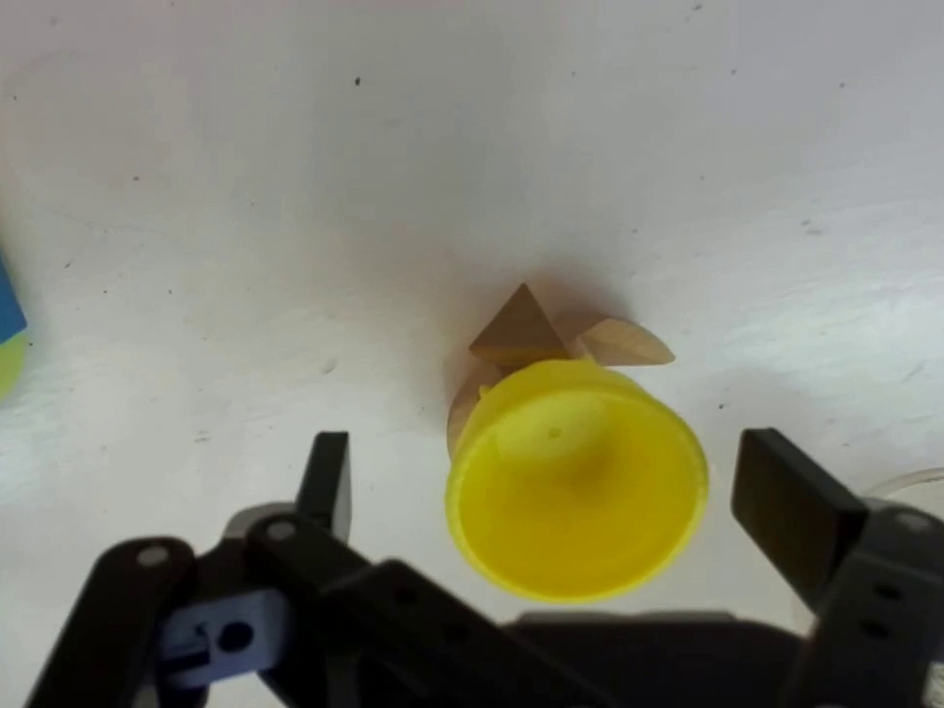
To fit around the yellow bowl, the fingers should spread 2.3 inches.
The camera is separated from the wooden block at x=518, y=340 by 7.5 inches.
